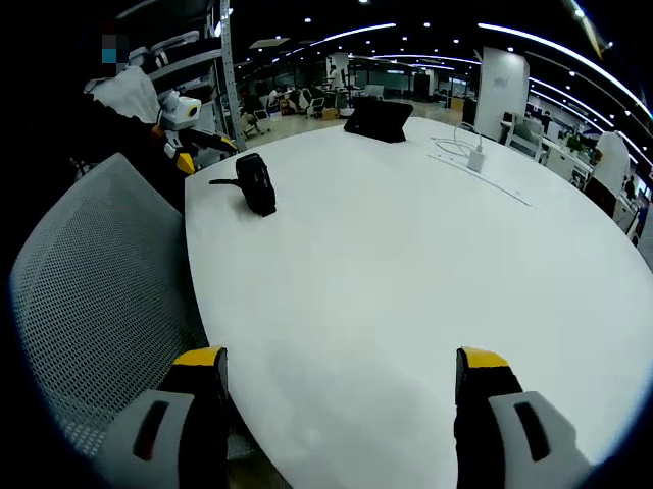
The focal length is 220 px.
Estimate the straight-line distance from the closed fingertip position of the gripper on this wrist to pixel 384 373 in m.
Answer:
0.063

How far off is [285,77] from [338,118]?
1.981m

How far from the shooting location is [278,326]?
19.4 centimetres

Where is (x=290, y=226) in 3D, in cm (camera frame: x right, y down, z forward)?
(-6.3, -3.3, 30.3)

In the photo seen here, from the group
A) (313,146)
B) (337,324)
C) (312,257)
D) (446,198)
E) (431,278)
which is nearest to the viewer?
(337,324)

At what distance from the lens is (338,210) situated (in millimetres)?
325

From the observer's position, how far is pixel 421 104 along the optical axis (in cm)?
453.5

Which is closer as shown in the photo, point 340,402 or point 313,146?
point 340,402

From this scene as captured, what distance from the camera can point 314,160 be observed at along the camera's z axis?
487mm

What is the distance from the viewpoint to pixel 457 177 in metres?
0.405

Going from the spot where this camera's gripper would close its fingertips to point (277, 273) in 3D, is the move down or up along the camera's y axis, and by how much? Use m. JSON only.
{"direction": "up", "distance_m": 0.035}

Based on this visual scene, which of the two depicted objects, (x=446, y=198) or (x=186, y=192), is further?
(x=186, y=192)

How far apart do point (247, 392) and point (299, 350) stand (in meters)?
0.063

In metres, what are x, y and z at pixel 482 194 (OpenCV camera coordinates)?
(0.300, -0.114, 0.357)

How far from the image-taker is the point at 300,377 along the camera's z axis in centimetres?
15.8

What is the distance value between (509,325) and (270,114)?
5.861 metres

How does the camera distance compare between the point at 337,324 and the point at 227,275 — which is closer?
the point at 337,324

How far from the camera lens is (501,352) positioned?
14.8 centimetres

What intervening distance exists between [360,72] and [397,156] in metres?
5.678

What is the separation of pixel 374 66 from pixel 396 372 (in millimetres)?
6353

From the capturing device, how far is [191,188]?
460 millimetres

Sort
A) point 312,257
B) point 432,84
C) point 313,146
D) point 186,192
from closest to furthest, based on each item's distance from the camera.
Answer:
point 312,257
point 186,192
point 313,146
point 432,84

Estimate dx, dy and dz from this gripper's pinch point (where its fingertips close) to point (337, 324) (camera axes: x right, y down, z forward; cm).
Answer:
(-0.2, 0.8, 6.8)

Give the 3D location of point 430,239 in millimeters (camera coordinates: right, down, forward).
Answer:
(126, -13, 267)

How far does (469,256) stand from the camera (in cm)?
24.2

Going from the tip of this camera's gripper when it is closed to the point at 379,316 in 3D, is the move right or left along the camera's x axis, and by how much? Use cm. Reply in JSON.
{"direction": "right", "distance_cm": 3.8}

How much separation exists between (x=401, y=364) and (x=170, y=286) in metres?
0.284
